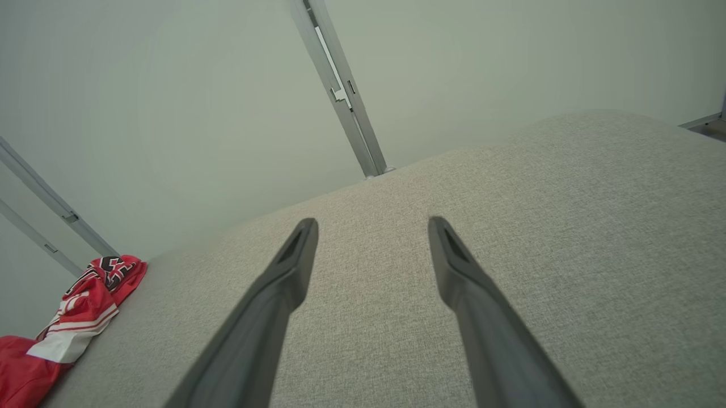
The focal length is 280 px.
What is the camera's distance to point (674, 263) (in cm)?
19.1

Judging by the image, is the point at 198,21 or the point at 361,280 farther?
the point at 198,21

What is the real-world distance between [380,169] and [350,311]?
554mm

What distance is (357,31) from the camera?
611mm

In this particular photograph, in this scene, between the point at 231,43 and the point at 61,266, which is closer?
the point at 231,43

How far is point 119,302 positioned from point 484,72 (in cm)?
85.9

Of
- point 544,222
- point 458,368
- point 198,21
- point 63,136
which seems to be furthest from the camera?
point 63,136

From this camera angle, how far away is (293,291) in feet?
0.275

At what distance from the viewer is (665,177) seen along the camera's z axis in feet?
0.837

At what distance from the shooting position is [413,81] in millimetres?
664

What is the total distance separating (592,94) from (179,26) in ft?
3.211

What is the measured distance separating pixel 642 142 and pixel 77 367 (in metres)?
0.759

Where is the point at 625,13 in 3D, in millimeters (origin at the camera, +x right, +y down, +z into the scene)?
(578, -415, 578)

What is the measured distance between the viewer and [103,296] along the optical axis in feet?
1.372

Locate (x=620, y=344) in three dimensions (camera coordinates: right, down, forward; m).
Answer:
(0.161, 0.089, 0.167)

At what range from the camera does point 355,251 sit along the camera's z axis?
1.051 ft

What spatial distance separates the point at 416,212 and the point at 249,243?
26.8 cm

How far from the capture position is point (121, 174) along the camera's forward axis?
0.767m

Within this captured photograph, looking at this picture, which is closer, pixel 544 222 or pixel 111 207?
pixel 544 222

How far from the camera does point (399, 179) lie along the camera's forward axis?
0.442 m

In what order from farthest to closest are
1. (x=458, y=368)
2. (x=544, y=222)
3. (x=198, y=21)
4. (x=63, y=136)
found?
(x=63, y=136)
(x=198, y=21)
(x=544, y=222)
(x=458, y=368)

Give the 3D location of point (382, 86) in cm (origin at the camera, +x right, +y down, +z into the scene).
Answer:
(4.8, -27.9, 66.9)

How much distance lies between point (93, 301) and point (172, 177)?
448 millimetres
